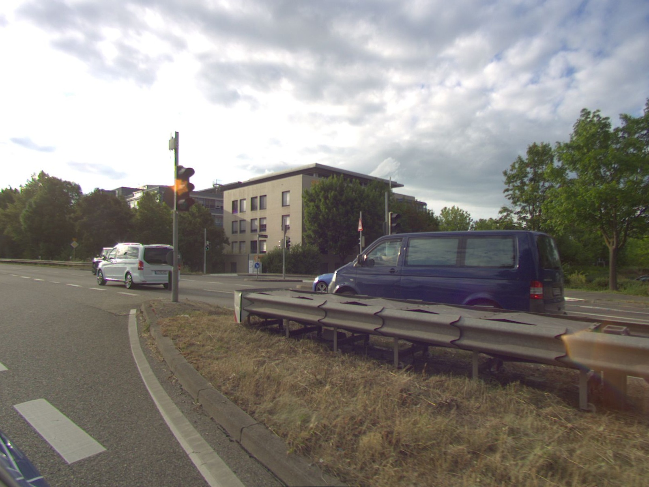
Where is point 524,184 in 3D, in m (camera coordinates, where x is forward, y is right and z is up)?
(37.35, 18.45, 5.35)

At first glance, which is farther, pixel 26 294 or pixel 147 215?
pixel 147 215

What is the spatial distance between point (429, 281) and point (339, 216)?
1732 inches

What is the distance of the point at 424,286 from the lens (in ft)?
24.6

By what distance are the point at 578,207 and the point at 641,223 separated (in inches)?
210

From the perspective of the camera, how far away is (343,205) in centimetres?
4965

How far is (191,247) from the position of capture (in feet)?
191

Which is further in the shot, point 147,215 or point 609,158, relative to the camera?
point 147,215

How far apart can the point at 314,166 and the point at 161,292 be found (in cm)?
4742

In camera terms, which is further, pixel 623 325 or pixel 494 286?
pixel 494 286

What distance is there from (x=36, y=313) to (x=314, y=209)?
4131cm

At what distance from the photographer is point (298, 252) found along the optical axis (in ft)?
156

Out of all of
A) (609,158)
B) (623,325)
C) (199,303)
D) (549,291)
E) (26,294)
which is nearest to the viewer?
(623,325)

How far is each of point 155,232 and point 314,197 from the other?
79.2ft

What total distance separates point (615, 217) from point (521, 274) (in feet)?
71.3

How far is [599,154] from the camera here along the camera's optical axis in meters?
21.5

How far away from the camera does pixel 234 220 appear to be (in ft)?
225

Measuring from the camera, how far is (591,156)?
21.4 m

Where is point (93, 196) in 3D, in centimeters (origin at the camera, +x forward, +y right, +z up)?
(4614, -2644, 527)

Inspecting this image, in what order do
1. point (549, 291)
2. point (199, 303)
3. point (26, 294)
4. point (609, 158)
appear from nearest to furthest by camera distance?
point (549, 291) < point (199, 303) < point (26, 294) < point (609, 158)

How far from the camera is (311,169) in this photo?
61.2 meters

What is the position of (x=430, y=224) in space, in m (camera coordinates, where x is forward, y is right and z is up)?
(64.48, 16.93, 2.93)

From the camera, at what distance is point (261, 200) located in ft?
210
